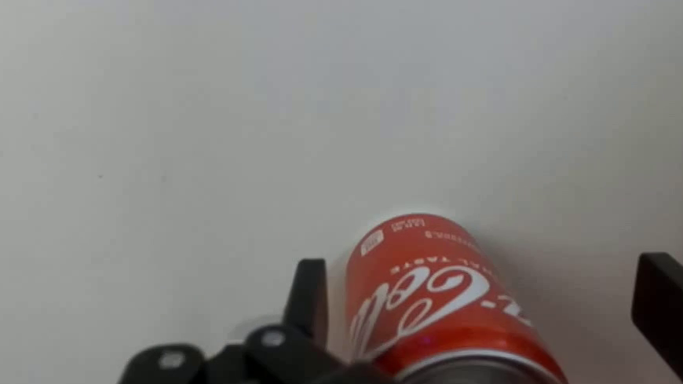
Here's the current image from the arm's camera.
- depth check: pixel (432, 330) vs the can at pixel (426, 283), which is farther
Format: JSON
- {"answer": "can at pixel (426, 283)"}
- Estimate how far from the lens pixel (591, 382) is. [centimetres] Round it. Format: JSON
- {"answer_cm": 25}
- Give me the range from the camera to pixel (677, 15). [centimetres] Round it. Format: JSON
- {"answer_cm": 21}
